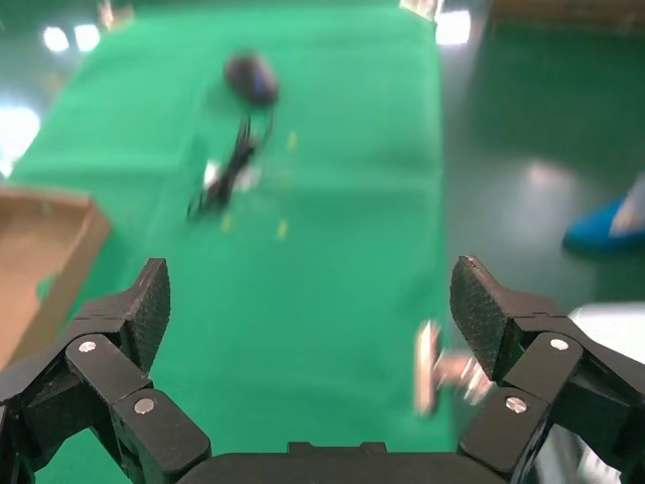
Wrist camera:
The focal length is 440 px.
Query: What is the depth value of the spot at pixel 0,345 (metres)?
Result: Maybe 0.479m.
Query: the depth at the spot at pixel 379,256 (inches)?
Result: The depth is 21.3in.
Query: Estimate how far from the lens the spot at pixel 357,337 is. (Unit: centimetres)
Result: It's about 48.3cm away.
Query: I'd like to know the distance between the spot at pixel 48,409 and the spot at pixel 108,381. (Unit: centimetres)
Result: 1.7cm
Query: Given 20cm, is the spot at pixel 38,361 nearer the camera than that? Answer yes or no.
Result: Yes
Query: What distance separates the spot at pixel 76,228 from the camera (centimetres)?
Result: It's about 56.9cm away.
